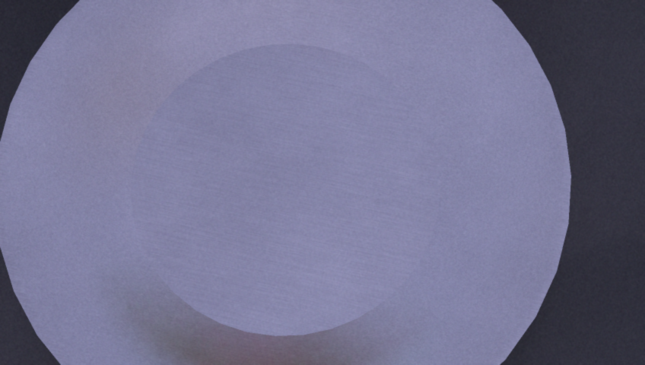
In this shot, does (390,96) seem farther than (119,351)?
Yes

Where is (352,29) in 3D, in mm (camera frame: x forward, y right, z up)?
(366, 12, 59)

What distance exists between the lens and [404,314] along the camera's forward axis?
1.082ft

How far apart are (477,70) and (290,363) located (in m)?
0.13

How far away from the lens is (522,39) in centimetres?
34.5

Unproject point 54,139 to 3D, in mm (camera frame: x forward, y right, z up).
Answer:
(341, -97, 15)

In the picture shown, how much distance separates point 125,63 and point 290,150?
0.07 meters

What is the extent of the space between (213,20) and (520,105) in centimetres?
12.1

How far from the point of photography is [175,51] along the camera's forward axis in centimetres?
36.3

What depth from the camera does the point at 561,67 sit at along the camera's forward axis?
0.37 m

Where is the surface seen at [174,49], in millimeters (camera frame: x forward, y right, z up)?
(363, -57, 51)

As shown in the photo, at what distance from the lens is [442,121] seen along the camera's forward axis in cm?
35.5

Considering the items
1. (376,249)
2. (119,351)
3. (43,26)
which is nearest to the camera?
(119,351)

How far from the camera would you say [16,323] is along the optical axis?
336mm

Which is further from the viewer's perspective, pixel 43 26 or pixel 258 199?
pixel 43 26

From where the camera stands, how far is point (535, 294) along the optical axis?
31.4 cm

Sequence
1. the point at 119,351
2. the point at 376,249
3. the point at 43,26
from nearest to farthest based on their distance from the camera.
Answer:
the point at 119,351, the point at 376,249, the point at 43,26

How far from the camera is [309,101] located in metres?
0.36

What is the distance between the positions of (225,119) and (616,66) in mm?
153

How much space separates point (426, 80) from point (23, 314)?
0.17 metres

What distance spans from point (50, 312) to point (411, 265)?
0.13m

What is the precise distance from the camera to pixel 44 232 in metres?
0.33
